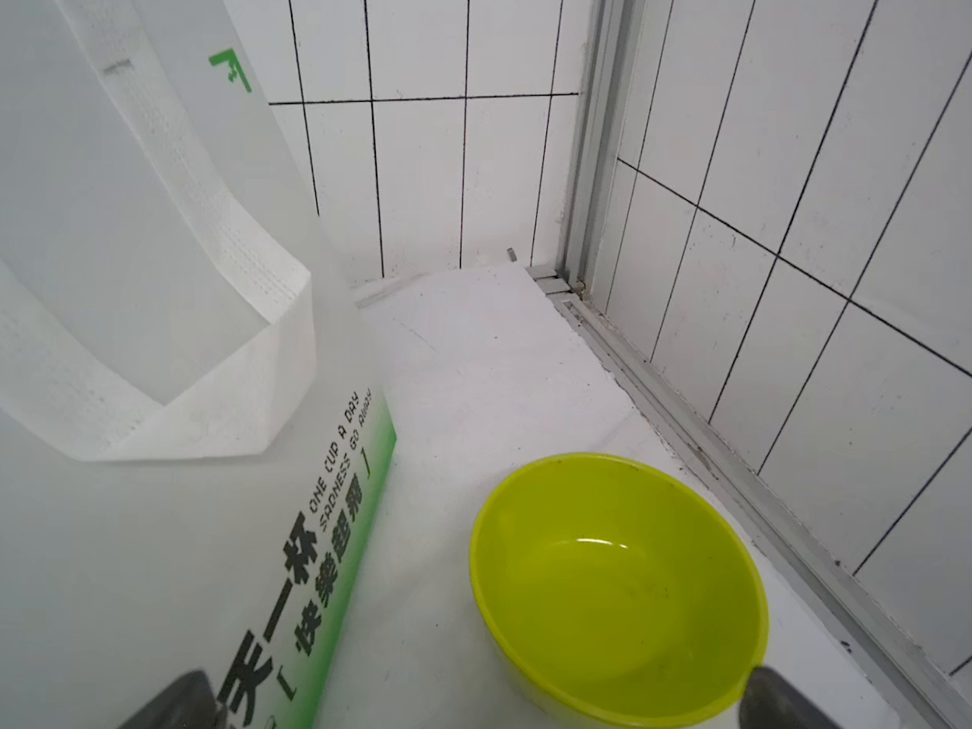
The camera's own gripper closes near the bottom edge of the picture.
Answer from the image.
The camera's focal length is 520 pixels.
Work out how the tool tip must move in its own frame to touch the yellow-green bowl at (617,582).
right by 0.067 metres, down by 0.094 metres and forward by 0.125 metres
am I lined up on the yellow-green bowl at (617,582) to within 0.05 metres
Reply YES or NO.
NO
